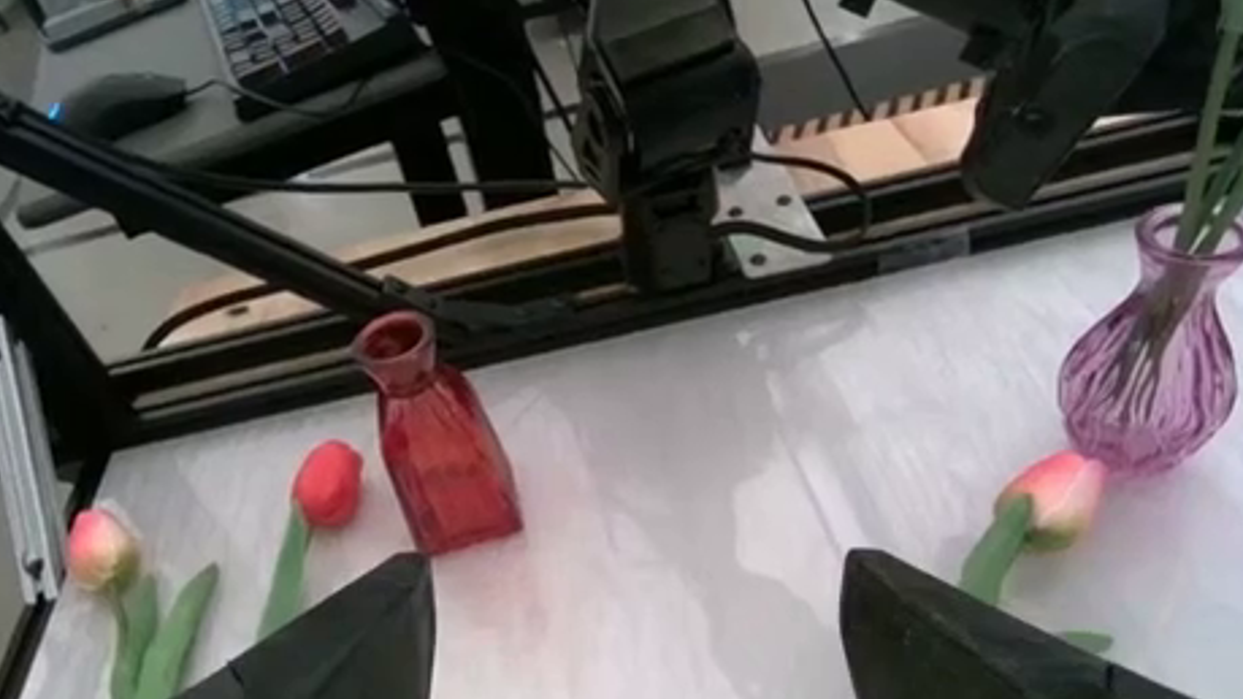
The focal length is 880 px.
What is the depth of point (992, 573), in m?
0.339
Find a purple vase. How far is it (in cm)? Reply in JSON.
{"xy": [1146, 375], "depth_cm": 33.6}
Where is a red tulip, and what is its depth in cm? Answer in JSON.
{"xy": [326, 480], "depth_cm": 43.7}
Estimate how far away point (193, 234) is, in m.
0.442
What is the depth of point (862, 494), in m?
0.399
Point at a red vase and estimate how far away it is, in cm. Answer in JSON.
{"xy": [448, 464], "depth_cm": 39.3}
